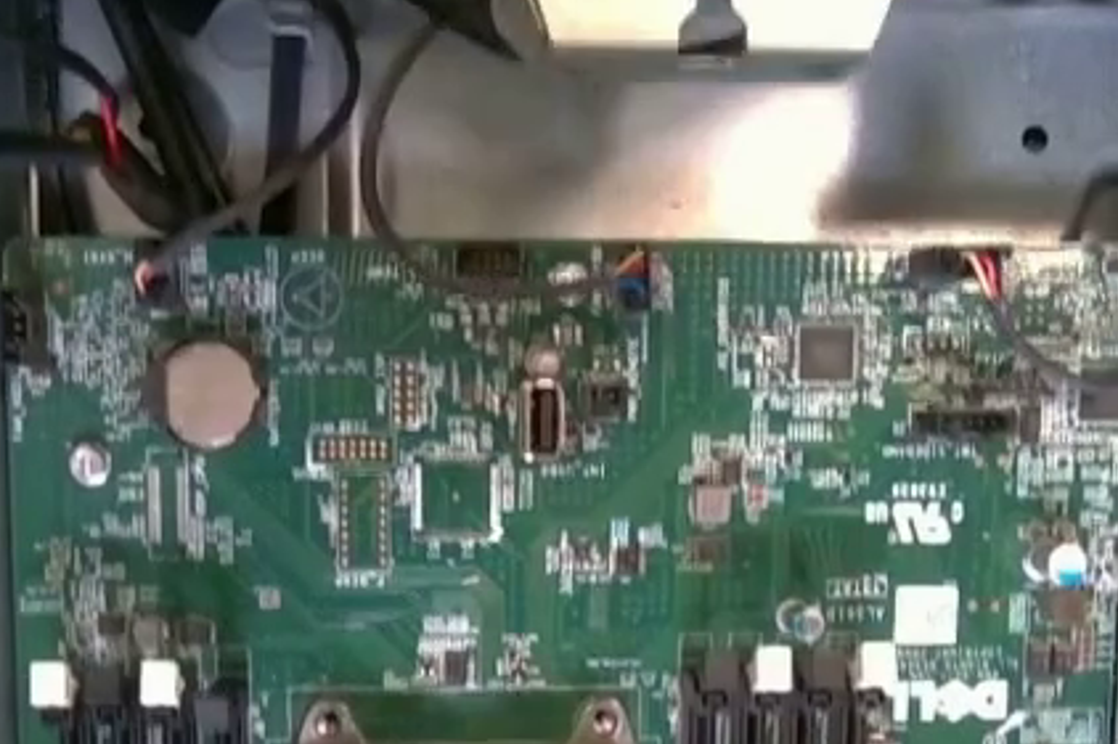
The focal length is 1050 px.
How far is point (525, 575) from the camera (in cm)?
20.9
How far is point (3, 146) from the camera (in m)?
0.156
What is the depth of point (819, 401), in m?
0.208
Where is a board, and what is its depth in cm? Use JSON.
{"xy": [804, 454], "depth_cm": 20.8}
